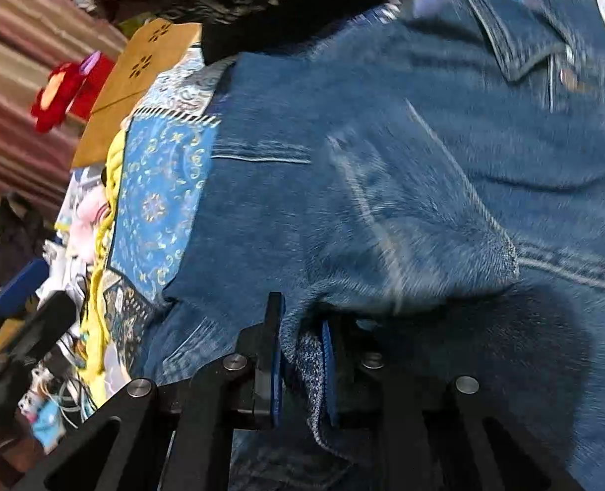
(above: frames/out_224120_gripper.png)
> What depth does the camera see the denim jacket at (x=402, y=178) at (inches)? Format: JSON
{"estimate_in": 5.3}
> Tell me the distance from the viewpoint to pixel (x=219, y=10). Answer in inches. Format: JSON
{"estimate_in": 9.7}
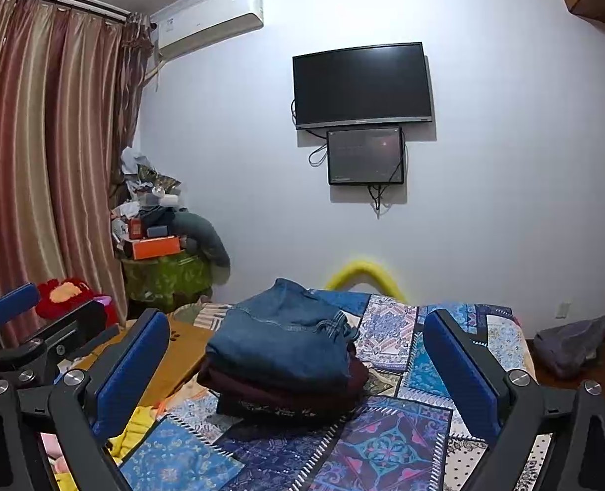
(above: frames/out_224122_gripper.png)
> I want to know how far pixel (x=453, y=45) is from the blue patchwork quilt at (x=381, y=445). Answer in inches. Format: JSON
{"estimate_in": 67.9}
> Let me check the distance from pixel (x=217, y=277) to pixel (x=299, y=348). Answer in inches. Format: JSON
{"estimate_in": 65.1}
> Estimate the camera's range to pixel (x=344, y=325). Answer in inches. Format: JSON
{"estimate_in": 21.8}
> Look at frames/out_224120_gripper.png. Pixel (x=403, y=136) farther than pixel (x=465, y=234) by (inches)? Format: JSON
{"estimate_in": 1.1}
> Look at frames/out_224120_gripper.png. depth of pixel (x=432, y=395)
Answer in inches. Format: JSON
{"estimate_in": 2.9}
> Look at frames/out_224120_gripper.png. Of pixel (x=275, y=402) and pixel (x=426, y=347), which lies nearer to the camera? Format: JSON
{"estimate": "pixel (x=275, y=402)"}
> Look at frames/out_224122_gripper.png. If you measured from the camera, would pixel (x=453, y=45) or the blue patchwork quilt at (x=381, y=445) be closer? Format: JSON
{"estimate": "blue patchwork quilt at (x=381, y=445)"}
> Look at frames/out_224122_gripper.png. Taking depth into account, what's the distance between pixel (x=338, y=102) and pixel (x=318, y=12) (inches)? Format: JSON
{"estimate_in": 24.8}
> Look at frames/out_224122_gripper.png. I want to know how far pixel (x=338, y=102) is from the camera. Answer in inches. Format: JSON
{"estimate_in": 57.1}
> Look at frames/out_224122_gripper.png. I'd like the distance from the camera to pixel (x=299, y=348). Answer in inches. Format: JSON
{"estimate_in": 18.9}
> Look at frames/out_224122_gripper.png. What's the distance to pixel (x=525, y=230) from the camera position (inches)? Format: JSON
{"estimate_in": 51.5}
